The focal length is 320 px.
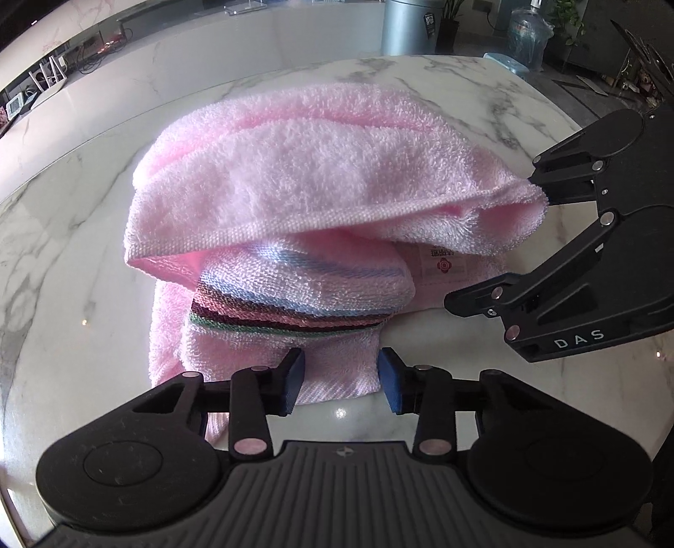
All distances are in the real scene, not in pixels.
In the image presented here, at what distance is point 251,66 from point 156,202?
1.342 metres

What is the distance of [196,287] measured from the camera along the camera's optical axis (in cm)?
13.0

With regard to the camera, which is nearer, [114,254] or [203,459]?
[203,459]

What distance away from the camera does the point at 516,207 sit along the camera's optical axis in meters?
0.139

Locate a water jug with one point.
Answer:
(527, 35)

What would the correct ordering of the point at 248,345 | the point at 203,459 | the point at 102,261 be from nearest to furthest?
1. the point at 203,459
2. the point at 248,345
3. the point at 102,261

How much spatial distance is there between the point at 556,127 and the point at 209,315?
45.6 cm

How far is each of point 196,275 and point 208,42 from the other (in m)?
1.304

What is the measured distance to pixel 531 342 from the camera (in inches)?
4.25

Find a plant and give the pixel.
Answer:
(572, 21)

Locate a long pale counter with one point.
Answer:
(260, 37)

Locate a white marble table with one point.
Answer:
(68, 269)

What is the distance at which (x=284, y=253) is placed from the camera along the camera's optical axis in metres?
0.119

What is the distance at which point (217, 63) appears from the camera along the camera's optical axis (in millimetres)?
995

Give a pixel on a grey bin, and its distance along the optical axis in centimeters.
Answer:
(411, 25), 93.2 centimeters

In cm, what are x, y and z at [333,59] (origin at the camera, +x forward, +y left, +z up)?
(118.6, 4.3, 101.4)

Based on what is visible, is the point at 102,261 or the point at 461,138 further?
the point at 102,261

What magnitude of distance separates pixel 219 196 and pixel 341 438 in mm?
131

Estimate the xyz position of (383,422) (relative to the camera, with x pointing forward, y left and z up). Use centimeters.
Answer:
(15.4, -2.1, -7.5)

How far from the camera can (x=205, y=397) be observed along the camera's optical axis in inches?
3.49

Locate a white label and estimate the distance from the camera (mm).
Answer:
[442,264], 186 mm

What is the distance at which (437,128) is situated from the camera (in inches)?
4.94

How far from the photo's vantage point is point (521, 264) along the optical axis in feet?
0.677
